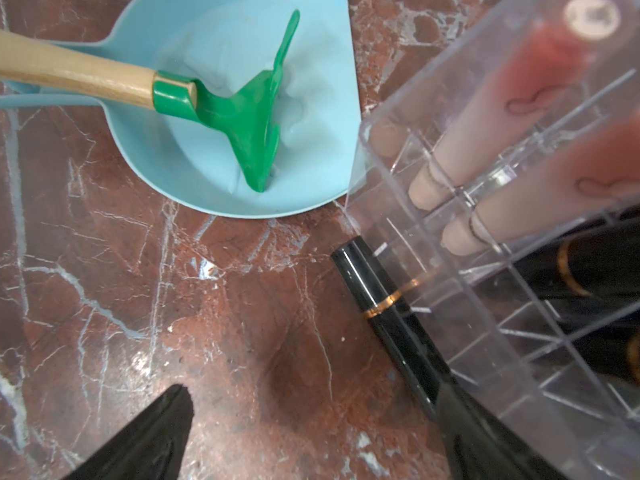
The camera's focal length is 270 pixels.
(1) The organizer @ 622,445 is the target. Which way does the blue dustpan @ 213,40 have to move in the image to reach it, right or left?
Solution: right
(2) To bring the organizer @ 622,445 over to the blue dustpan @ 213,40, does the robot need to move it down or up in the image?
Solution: up
